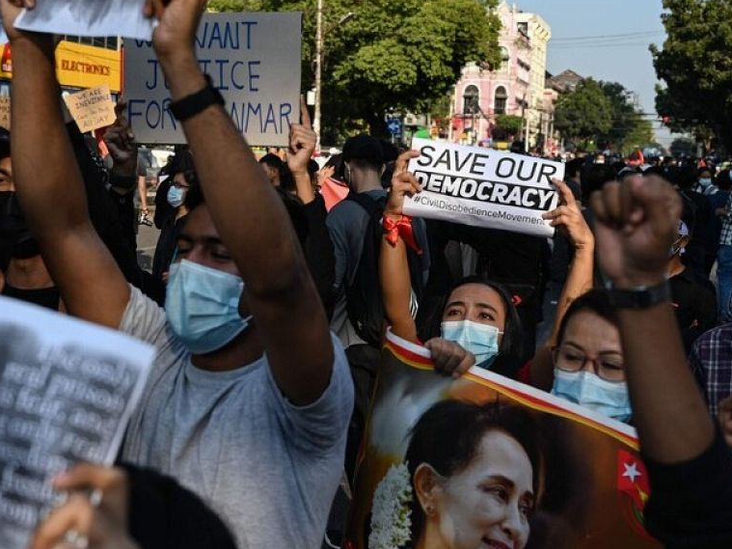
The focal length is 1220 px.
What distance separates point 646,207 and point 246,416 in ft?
2.95

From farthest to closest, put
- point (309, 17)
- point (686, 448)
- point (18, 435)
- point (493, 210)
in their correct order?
point (309, 17)
point (493, 210)
point (686, 448)
point (18, 435)

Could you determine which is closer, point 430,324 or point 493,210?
point 430,324

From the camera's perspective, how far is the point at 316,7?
47.4 metres

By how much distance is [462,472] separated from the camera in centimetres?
301

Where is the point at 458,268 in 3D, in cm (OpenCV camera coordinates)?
(52, -3, 689)

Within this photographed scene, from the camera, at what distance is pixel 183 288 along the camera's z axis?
2.46m

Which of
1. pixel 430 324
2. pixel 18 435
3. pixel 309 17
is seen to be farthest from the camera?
pixel 309 17

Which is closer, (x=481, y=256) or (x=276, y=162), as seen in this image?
(x=481, y=256)

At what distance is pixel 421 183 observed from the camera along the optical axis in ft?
19.6

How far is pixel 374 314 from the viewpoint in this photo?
608cm

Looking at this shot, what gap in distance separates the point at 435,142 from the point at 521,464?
126 inches

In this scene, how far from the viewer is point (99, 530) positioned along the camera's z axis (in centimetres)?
132

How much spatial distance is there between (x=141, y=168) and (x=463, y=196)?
1247cm

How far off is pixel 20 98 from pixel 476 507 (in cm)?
141

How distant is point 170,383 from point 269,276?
20.0 inches

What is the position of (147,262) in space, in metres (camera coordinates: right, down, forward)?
(-2.99, -0.16, 16.62)

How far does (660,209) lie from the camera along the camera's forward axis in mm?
1746

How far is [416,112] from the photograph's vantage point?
177 feet

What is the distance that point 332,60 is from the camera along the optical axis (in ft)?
166

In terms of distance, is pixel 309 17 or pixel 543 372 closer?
pixel 543 372

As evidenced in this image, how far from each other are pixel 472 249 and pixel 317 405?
480 centimetres

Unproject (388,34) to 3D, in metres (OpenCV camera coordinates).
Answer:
(0.90, -9.79, 49.59)
